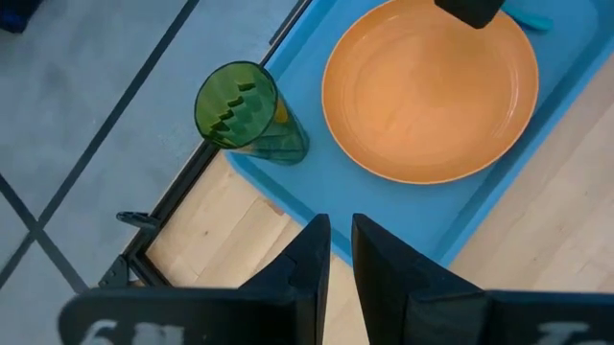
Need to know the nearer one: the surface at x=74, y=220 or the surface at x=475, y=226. The surface at x=475, y=226.
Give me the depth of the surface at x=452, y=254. Around 35.0cm.
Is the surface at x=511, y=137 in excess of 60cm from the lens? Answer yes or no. No.
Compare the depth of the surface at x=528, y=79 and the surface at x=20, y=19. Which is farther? The surface at x=20, y=19.
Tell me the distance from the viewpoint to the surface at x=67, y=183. Around 178.1cm.
